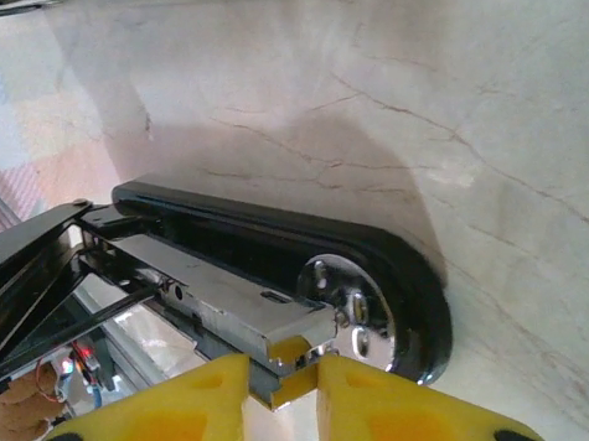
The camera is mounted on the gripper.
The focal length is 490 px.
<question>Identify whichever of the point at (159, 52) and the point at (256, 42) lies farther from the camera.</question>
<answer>point at (159, 52)</answer>
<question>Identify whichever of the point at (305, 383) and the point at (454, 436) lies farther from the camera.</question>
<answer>point at (305, 383)</answer>
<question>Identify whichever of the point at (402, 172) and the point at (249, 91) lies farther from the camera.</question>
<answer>point at (249, 91)</answer>
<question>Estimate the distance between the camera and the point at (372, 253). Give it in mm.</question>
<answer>97</answer>
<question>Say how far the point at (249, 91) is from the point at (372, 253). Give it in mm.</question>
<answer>50</answer>
